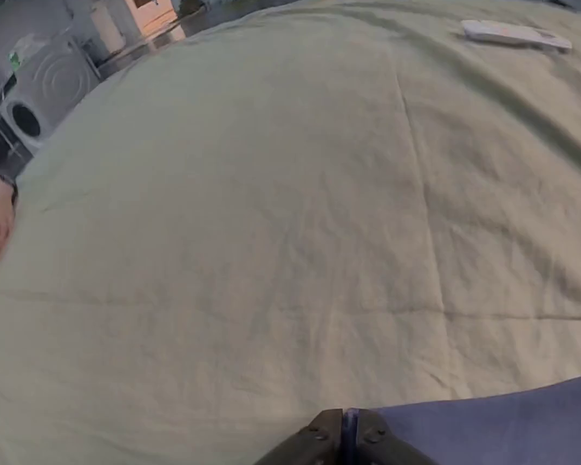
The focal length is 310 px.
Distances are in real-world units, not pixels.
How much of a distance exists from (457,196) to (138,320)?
189mm

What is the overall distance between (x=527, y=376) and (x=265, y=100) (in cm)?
28.4

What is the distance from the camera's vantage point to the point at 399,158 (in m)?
0.174

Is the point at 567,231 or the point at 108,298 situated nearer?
the point at 567,231

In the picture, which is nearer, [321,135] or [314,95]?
[321,135]

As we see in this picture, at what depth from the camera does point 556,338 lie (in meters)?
0.087

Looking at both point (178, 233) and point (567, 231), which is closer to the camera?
point (567, 231)

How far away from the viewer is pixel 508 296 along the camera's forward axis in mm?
106

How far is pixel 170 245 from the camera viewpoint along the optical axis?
0.189m

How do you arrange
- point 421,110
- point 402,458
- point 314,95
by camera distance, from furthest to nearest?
point 314,95
point 421,110
point 402,458

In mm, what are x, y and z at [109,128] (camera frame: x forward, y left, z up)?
(408, 277, 161)

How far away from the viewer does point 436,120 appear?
19.0 cm

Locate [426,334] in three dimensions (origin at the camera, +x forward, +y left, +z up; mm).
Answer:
(109, -53, -40)

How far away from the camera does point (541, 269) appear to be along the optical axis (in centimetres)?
10.7

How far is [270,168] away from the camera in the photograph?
0.203 meters

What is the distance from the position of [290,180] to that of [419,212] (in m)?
0.080

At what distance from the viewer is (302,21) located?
45.8cm

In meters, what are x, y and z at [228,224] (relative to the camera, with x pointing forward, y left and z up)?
(0.182, 0.037, 0.005)

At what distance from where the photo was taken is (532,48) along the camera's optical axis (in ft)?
0.814

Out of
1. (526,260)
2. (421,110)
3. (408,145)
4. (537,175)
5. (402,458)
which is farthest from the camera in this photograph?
(421,110)

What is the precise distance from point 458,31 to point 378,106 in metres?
0.231

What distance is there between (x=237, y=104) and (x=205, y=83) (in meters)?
0.120

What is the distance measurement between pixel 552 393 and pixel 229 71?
17.24 inches
